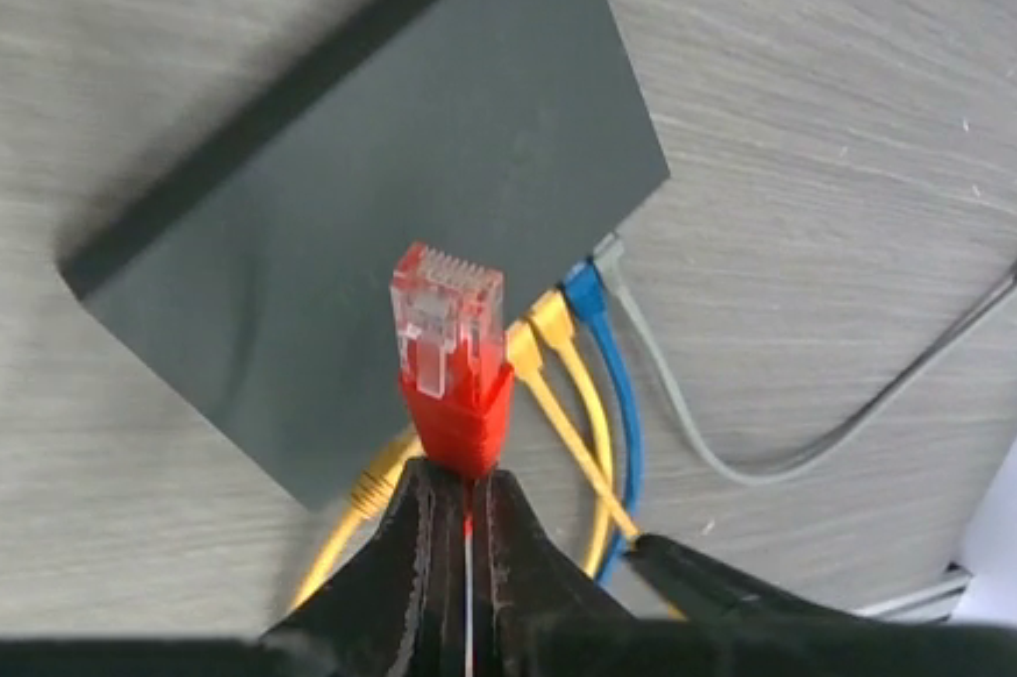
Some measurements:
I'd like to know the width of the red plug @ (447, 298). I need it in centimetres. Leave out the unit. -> 1.4
